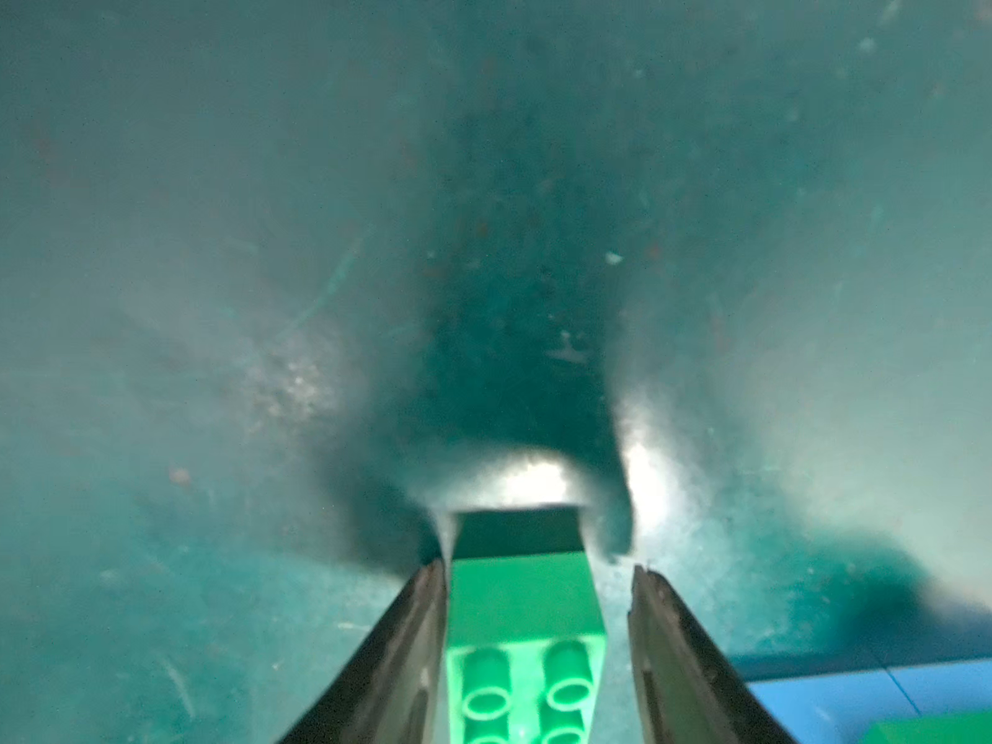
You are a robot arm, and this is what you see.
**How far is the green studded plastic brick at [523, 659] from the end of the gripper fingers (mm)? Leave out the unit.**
18

